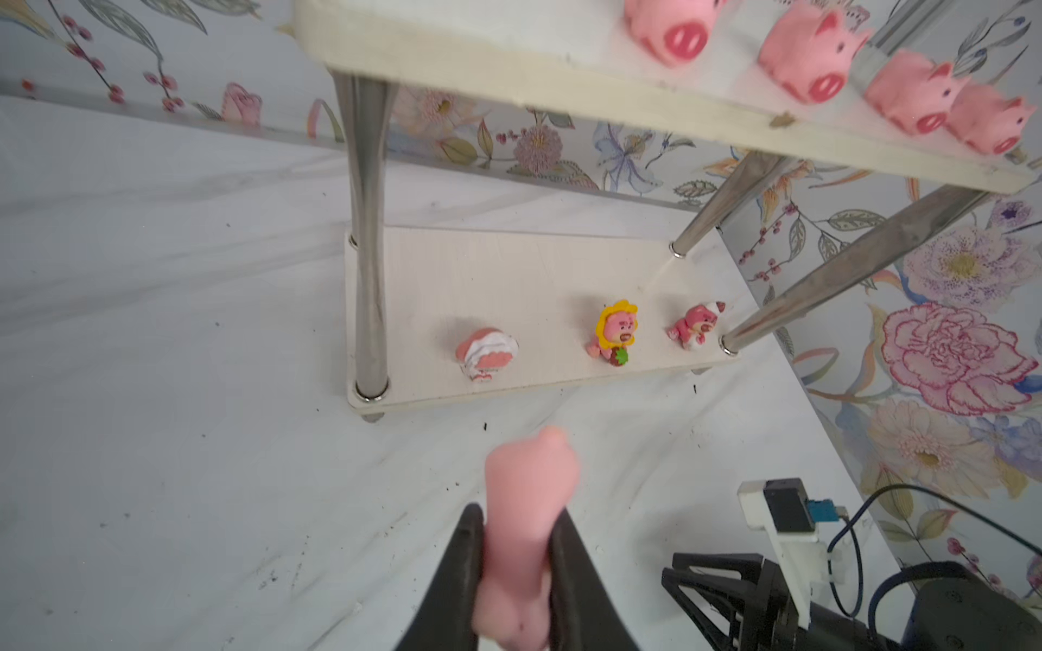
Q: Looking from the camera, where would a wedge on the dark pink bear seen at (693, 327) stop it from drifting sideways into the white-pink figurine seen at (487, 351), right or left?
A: Left.
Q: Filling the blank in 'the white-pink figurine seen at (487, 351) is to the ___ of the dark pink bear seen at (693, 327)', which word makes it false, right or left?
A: Right.
